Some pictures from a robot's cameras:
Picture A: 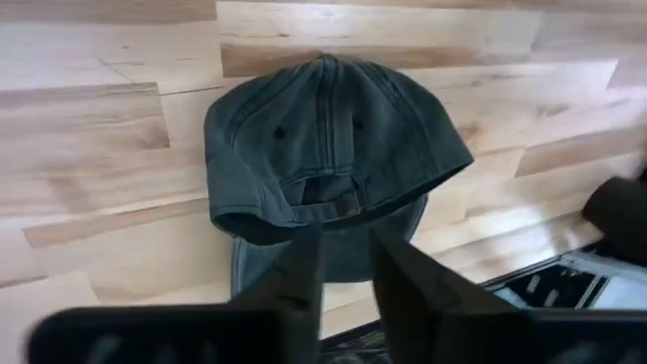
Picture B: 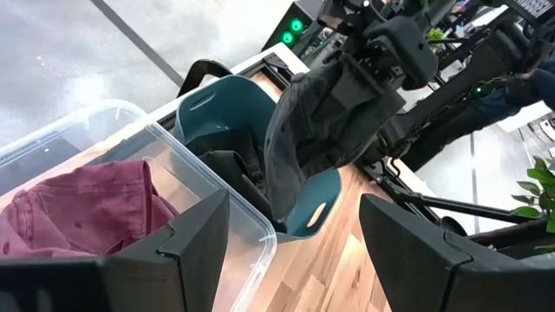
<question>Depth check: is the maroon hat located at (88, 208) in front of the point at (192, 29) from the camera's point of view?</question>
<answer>yes</answer>
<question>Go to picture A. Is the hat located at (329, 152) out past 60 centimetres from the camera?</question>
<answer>no</answer>
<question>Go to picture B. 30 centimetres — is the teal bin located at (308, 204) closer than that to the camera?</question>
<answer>no</answer>
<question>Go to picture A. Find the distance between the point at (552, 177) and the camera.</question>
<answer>Somewhere near 42.7 centimetres.</answer>
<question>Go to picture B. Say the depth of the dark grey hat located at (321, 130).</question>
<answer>Close to 32.7 centimetres.</answer>
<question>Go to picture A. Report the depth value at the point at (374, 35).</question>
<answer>Looks like 24.2 centimetres.</answer>
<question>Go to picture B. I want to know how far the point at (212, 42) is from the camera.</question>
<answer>205.7 centimetres.</answer>
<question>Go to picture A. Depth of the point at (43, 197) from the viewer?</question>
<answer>Maybe 21.1 centimetres.</answer>
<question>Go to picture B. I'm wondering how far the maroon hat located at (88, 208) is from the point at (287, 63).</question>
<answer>Roughly 64.1 centimetres.</answer>
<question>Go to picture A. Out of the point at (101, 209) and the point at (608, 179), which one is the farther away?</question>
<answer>The point at (608, 179).</answer>
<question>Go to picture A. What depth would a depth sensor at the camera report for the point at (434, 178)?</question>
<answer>It's about 24.9 centimetres away.</answer>
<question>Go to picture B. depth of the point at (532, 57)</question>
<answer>Estimated at 43.8 centimetres.</answer>
